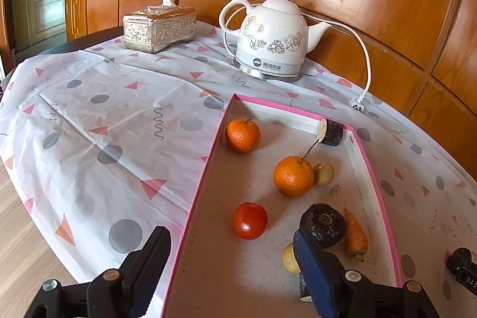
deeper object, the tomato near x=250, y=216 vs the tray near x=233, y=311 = The tomato
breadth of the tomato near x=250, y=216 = 0.028 metres
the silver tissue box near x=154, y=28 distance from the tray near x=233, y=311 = 0.533 metres
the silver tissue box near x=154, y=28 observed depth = 0.415 metres
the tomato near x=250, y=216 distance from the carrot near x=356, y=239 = 0.104 metres
